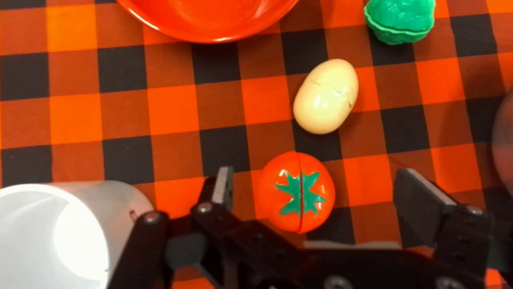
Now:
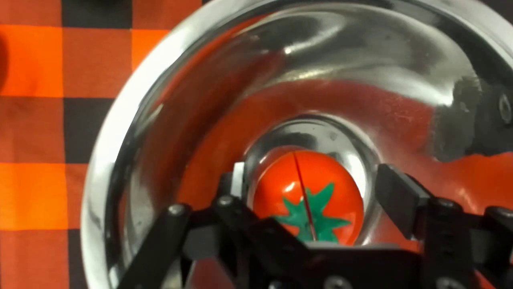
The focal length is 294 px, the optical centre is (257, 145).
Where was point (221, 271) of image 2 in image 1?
on the gripper
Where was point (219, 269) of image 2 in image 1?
on the gripper
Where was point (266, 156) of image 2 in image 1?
out of view
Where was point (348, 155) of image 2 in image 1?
out of view
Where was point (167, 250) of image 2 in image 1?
on the gripper
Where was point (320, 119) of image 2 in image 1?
out of view
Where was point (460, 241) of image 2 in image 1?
on the gripper
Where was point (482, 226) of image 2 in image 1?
on the gripper
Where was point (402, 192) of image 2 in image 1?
on the gripper
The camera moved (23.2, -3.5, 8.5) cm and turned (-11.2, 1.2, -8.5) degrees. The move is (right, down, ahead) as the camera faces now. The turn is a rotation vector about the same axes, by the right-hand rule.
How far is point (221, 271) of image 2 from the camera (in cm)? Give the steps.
Match in image 1: it moves with the camera, so can't triangulate
Depth ≈ 10.8 cm
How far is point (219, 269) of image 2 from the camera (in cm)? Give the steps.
Match in image 1: it moves with the camera, so can't triangulate
Depth ≈ 11.0 cm
